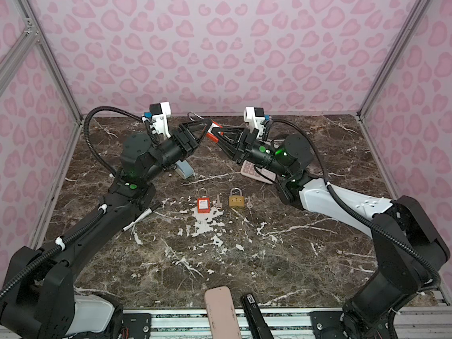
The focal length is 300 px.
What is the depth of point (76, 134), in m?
1.221
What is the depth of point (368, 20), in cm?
96.7
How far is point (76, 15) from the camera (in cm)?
94.6
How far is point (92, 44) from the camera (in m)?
1.022
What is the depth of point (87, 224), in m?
0.508
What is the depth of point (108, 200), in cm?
57.0
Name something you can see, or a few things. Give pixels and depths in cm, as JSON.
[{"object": "brass padlock", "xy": [239, 201], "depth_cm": 96.7}]
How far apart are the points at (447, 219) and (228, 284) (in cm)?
65.5
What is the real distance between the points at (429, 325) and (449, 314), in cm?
7.1
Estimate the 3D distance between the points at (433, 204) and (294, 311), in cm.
54.1
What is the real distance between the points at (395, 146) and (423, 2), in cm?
47.5
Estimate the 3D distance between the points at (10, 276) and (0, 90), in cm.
53.5
